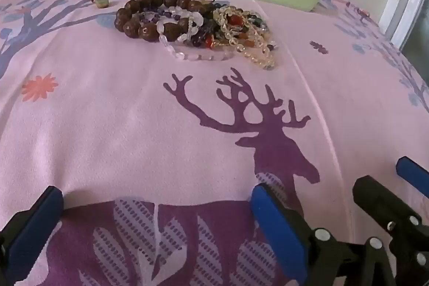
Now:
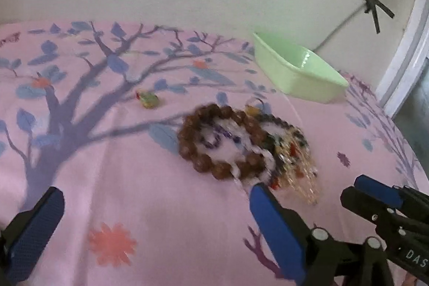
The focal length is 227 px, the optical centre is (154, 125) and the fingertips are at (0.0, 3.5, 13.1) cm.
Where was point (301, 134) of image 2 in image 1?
[257, 18]
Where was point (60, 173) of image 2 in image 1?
[19, 52]
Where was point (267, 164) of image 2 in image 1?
[194, 21]
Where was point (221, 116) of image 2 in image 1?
[166, 4]
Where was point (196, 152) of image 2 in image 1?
[127, 21]
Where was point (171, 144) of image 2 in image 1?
[111, 23]
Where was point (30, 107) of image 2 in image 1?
[10, 25]
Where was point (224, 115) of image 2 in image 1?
[168, 3]
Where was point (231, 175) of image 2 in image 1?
[157, 33]
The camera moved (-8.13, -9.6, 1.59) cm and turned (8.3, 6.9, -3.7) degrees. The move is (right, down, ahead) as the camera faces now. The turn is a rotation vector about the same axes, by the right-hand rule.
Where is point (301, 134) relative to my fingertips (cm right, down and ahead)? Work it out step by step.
In image 1: (257, 18)
Lens distortion: too large to triangulate
Estimated depth ≈ 24.0 cm
Right of the camera ≈ 18.2 cm
Down from the camera ≈ 1.2 cm
From the fingertips = (right, down, depth) - fingertips = (18.2, 1.2, 24.0) - (0.0, 3.5, 13.1) = (18.2, -2.3, 10.9) cm
Between the fingers? no
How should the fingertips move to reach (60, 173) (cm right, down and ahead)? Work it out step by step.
In image 1: (19, 52)
Lens distortion: too large to triangulate
Estimated depth ≈ 17.0 cm
Right of the camera ≈ -7.7 cm
Down from the camera ≈ 4.0 cm
From the fingertips = (right, down, depth) - fingertips = (-7.7, 4.0, 17.0) - (0.0, 3.5, 13.1) = (-7.7, 0.5, 3.9) cm
Between the fingers? no
